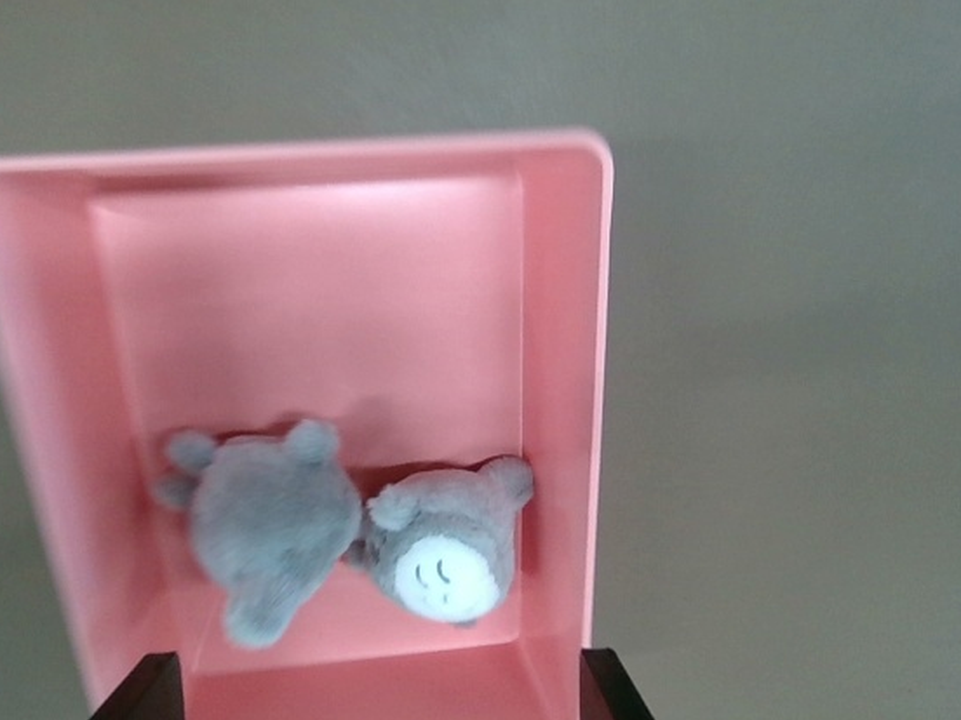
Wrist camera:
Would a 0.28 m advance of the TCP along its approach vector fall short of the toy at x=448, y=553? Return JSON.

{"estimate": false}

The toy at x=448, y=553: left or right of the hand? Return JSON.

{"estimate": "right"}

